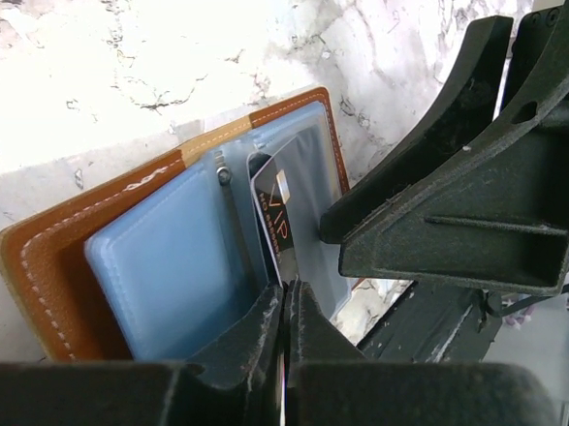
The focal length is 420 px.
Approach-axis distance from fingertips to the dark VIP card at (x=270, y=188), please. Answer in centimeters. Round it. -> 3 centimeters
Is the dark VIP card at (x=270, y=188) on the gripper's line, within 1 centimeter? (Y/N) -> N
